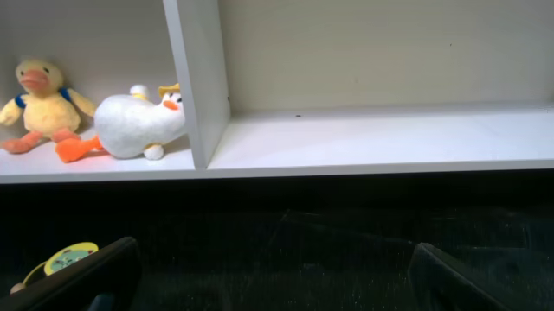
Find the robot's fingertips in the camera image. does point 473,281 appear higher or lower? Lower
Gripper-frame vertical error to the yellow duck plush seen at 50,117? 58 millimetres down
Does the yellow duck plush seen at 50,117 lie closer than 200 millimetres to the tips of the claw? Nope
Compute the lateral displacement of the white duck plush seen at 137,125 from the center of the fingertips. 163 millimetres to the left
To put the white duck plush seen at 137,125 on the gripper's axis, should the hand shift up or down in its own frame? Down
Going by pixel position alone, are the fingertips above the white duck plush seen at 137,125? Nope
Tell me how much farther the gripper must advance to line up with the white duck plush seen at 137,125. 227 millimetres
